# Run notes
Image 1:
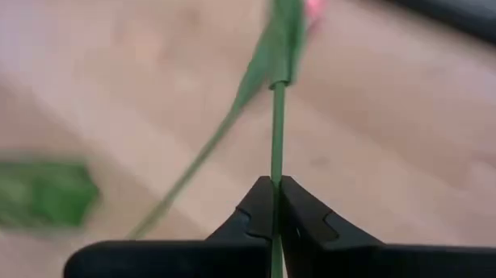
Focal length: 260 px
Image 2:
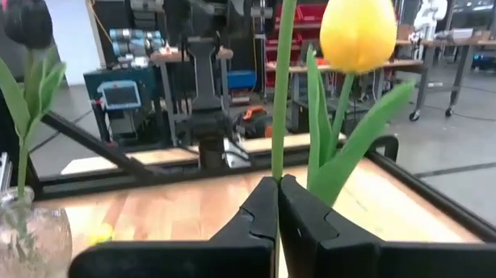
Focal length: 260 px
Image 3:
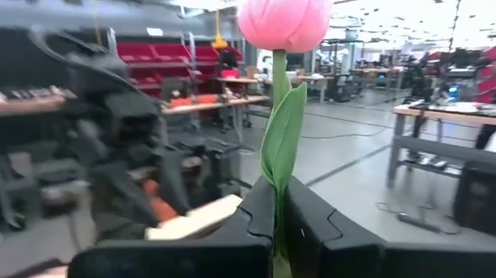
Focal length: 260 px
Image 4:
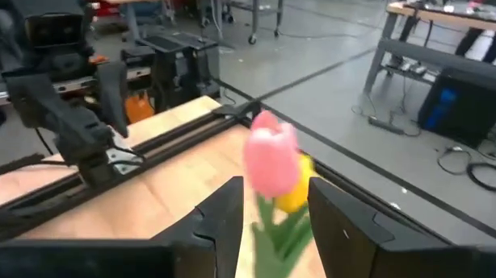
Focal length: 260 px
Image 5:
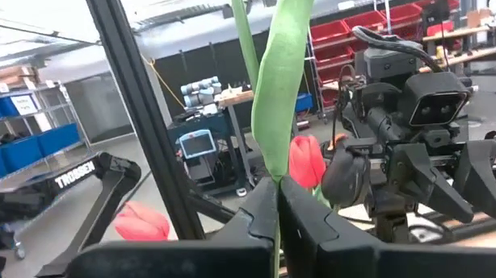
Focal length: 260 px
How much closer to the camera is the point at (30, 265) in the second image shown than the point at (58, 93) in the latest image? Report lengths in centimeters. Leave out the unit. 322.4
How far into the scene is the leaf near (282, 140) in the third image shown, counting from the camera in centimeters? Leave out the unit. 9.2
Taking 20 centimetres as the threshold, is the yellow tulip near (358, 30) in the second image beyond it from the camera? No
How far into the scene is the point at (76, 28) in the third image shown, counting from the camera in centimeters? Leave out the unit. 355.9
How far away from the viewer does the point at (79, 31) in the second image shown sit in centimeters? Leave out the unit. 397.3
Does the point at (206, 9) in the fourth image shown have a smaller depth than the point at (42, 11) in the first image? No
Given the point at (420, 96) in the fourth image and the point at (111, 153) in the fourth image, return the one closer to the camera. point at (111, 153) in the fourth image
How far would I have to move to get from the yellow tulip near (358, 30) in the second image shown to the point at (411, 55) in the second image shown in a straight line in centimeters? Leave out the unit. 385.9
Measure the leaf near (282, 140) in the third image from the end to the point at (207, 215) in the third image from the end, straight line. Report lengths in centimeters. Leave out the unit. 68.0
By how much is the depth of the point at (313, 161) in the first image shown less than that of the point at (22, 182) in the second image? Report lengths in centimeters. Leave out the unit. 6.4
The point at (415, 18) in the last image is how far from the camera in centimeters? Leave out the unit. 353.4
